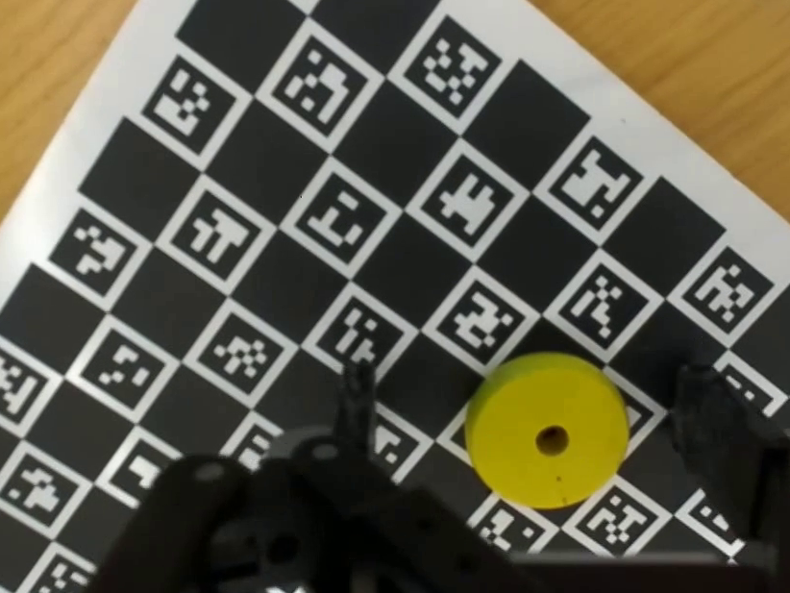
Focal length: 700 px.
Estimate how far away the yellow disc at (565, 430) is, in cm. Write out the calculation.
Real span ≈ 3.7 cm
Opposite edges: (465, 430), (628, 430)
Span in the image = 628 − 465 = 163 px
Distance from the camera = focal length × real span / span in the image = 700 × 3.7 / 163 = 15.9 cm
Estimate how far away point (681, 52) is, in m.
0.152
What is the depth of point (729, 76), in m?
0.153
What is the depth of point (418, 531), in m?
0.092
